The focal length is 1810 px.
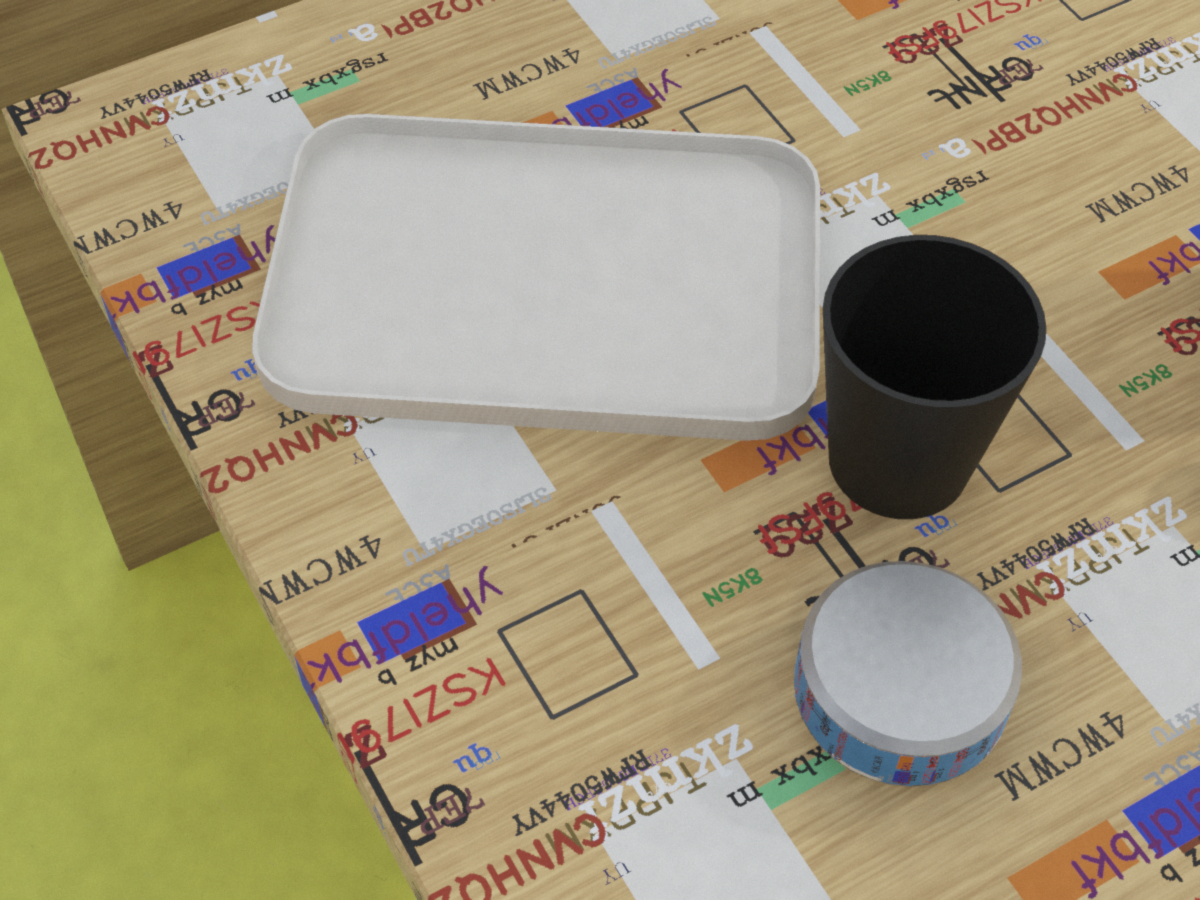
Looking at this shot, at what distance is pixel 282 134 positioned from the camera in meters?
0.899

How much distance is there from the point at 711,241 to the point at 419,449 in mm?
177

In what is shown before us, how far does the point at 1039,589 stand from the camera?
75.0 cm

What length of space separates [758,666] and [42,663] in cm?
102.5

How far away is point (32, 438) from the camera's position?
5.662 ft

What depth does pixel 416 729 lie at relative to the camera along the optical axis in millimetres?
711

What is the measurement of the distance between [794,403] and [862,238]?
0.354ft

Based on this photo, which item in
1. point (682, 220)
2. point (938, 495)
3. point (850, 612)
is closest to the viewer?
point (850, 612)

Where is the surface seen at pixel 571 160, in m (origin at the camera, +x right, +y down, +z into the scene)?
(-0.014, -0.142, 0.886)

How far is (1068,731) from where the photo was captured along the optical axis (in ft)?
2.336

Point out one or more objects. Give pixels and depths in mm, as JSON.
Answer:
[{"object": "cup", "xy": [923, 348], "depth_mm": 773}]

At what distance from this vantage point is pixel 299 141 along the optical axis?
0.896 m

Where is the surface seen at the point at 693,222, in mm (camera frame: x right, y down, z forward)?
(45, -108, 863)

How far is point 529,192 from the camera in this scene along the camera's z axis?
2.865ft

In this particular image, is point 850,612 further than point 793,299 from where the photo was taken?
No

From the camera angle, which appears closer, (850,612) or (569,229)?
(850,612)

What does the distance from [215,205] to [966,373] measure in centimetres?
36.6

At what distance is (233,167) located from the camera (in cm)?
88.6
